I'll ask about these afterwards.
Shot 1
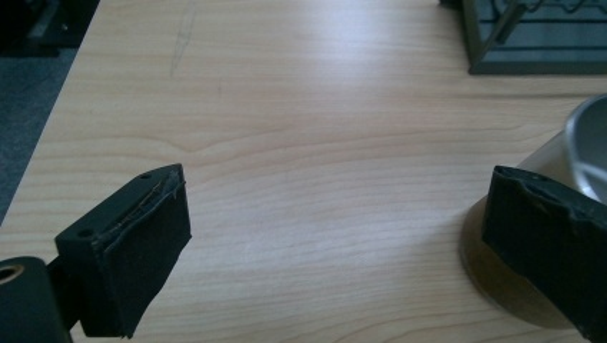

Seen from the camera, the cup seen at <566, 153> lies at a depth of 0.096 metres.
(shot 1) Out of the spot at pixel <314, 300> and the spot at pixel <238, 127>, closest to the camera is the spot at pixel <314, 300>.
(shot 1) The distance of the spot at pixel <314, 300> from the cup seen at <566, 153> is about 0.116 metres.
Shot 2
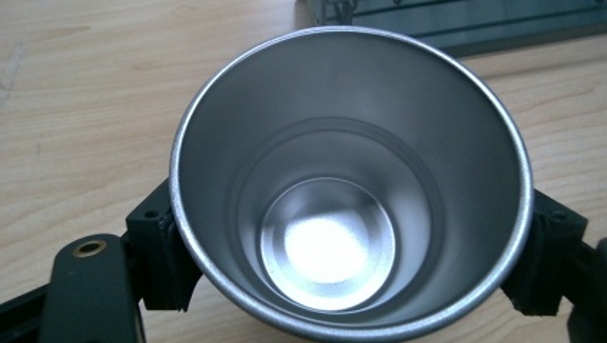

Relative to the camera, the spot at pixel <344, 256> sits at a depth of 0.116 metres.
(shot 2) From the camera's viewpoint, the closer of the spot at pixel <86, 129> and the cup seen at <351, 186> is the cup seen at <351, 186>.
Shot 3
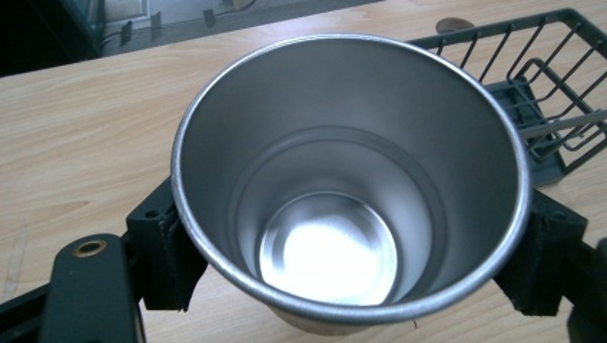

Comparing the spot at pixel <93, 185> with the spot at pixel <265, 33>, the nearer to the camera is the spot at pixel <93, 185>.
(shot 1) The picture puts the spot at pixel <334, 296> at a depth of 0.152 metres.
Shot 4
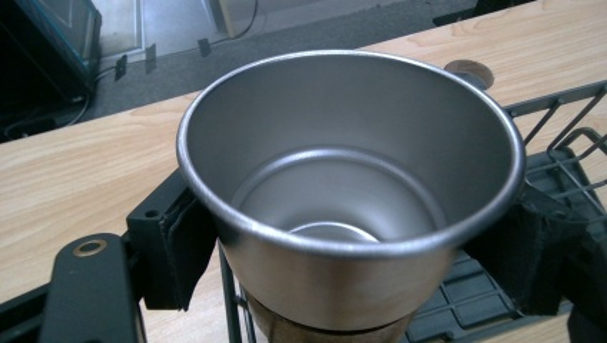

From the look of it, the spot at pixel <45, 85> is 1.140 metres from the camera.
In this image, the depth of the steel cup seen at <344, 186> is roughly 0.116 metres.
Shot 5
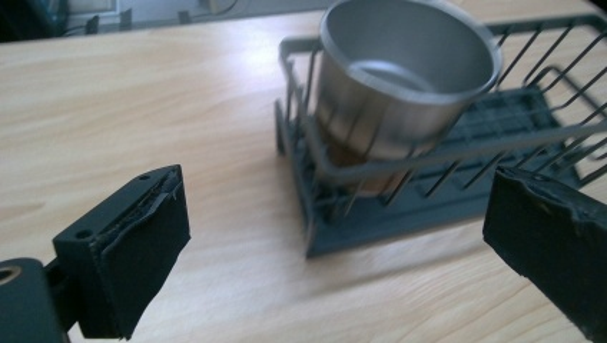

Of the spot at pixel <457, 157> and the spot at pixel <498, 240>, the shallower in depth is the spot at pixel <498, 240>.
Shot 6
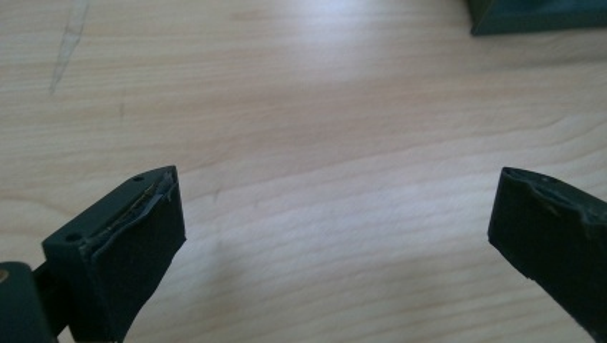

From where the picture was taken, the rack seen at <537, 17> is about 0.163 metres away.
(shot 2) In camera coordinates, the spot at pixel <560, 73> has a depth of 0.217 metres.
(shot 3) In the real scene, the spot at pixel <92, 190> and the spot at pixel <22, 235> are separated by 0.060 metres, point to point.
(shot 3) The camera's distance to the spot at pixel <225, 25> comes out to 1.423 metres.
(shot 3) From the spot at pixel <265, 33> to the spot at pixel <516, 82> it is 0.274 metres.
